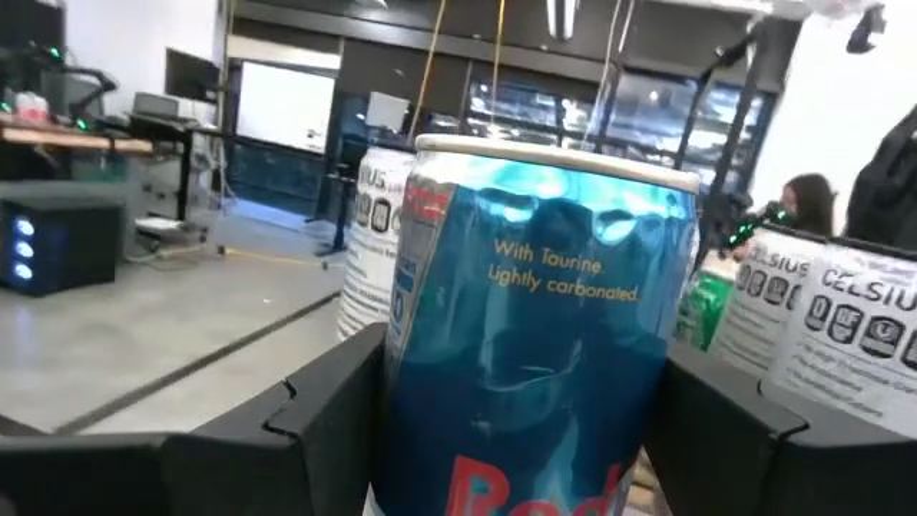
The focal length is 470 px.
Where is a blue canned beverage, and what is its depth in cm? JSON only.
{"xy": [538, 330], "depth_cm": 7.0}
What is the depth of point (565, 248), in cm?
6.8
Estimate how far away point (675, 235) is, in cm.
7.4
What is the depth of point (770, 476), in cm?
6.1
